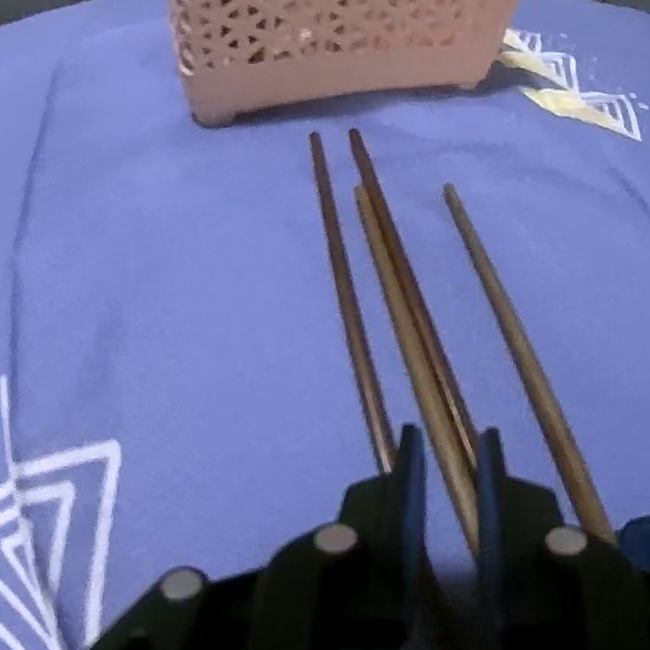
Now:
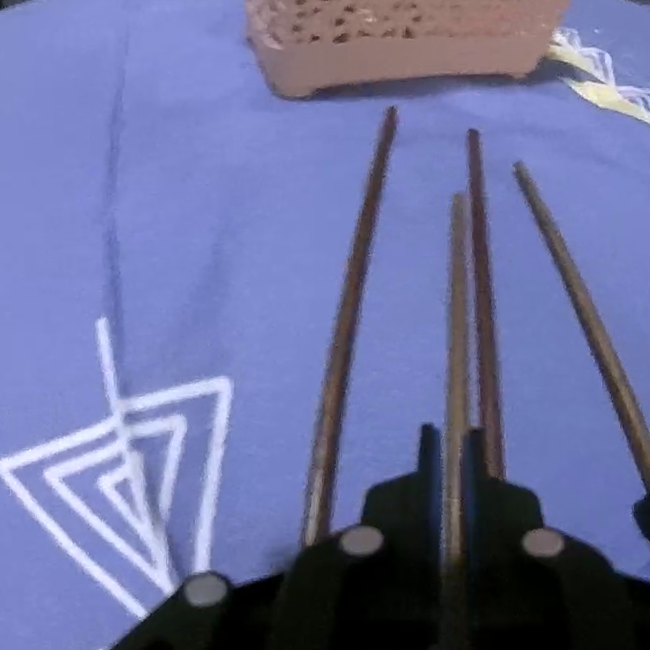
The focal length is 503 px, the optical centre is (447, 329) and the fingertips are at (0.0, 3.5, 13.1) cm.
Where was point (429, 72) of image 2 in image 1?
[362, 88]
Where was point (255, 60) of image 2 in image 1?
[182, 86]
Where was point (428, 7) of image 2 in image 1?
[354, 17]
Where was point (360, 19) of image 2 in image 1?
[277, 36]
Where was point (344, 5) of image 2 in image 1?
[256, 21]
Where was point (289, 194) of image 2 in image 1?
[195, 234]
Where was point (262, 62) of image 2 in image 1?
[186, 87]
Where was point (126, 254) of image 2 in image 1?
[27, 307]
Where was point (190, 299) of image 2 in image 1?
[84, 356]
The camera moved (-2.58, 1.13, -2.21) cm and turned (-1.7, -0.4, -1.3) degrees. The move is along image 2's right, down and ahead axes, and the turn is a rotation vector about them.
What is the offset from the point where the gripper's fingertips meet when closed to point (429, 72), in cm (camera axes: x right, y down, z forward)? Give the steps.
Match in image 1: (362, 88)
Lens distortion: too large to triangulate
Estimated depth ≈ 22.6 cm
Right of the camera ≈ -0.9 cm
Down from the camera ≈ -12.8 cm
From the fingertips = (right, down, depth) - fingertips = (-0.9, -12.8, 22.6) - (0.0, 3.5, 13.1) = (-0.9, -16.3, 9.5) cm
Between the fingers? no
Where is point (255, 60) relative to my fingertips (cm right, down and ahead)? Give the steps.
Match in image 1: (182, 86)
Lens distortion: too large to triangulate
Estimated depth ≈ 21.3 cm
Right of the camera ≈ -9.7 cm
Down from the camera ≈ -13.5 cm
From the fingertips = (right, down, depth) - fingertips = (-9.7, -13.5, 21.3) - (0.0, 3.5, 13.1) = (-9.7, -17.0, 8.2) cm
Between the fingers? no
